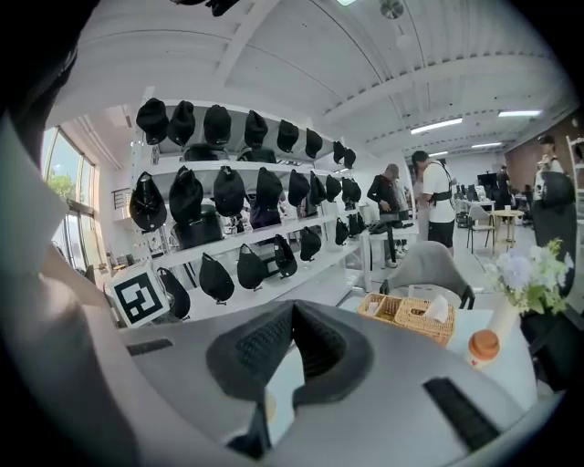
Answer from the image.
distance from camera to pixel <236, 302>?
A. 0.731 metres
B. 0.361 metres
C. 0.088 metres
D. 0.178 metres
A.
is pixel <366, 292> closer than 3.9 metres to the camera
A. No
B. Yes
B.
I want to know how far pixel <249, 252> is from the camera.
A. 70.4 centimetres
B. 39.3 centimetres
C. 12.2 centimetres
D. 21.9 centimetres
A.
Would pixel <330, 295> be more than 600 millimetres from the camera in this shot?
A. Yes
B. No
A.
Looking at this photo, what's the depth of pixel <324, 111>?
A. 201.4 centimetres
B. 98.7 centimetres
A.
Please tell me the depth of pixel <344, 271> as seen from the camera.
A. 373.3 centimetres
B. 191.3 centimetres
B.
